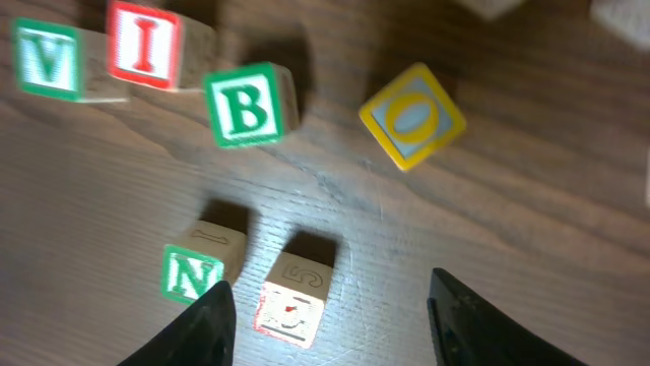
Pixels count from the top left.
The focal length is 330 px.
gripper pushed 2.3 cm where it points... still short of the green-faced block at column 193, row 270? -> yes
If the gripper were to line up with the green-faced block at column 193, row 270, would it shift left or right? -> left
Please give the horizontal and the vertical move that line up the jaws with the cube at column 411, row 117. (Unit: centimetres) Number only. Use signs: + is right and up. -> (+3.3, +4.2)
Give me the range from the camera to the cube at column 411, row 117. (Unit: centimetres) Number only. -> 12.3
